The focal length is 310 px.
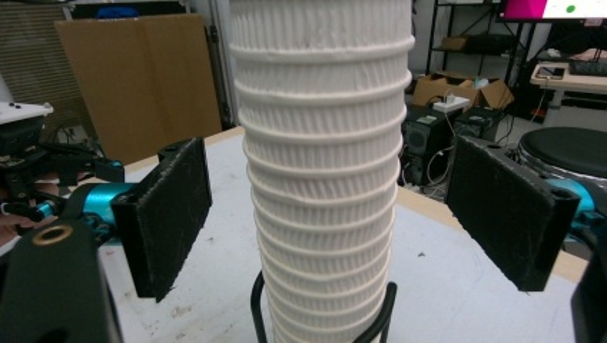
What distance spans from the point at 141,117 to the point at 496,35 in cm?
284.5

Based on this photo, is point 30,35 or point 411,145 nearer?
point 411,145

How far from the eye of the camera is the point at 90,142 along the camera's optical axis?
2.03 m

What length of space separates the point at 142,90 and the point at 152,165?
1399 mm

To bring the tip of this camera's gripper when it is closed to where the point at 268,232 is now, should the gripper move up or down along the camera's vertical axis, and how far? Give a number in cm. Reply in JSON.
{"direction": "down", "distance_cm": 2.4}

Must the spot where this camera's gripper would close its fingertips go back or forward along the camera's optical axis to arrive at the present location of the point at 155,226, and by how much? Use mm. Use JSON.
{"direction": "back", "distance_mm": 40}

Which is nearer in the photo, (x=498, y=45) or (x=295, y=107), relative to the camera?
(x=295, y=107)

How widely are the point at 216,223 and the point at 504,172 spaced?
438mm

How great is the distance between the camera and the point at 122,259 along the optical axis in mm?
413

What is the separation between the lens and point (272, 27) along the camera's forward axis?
0.10 metres

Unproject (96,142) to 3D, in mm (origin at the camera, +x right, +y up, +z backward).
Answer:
(-1352, 189, -2024)

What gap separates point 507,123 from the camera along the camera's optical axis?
240.7cm

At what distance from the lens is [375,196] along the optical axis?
0.444 ft

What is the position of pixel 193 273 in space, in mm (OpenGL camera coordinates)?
(-135, -128, -385)

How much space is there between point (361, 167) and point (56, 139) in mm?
2562

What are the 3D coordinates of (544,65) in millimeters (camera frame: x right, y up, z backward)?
(985, 434, -1259)

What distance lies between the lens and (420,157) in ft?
5.38

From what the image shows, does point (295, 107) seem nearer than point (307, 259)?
Yes

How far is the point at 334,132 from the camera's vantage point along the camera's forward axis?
116mm

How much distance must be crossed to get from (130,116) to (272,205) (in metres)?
2.00

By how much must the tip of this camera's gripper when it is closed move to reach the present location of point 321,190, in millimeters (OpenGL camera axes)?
(-1, -2, -16)

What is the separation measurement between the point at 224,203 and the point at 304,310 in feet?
1.23

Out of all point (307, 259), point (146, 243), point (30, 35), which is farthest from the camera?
point (30, 35)

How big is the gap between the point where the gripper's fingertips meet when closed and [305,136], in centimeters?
2.1

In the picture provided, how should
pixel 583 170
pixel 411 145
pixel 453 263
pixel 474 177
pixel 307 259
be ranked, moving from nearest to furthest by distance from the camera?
pixel 474 177, pixel 307 259, pixel 453 263, pixel 583 170, pixel 411 145

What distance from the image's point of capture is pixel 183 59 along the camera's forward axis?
1.93 m

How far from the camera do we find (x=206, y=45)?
212.5 centimetres
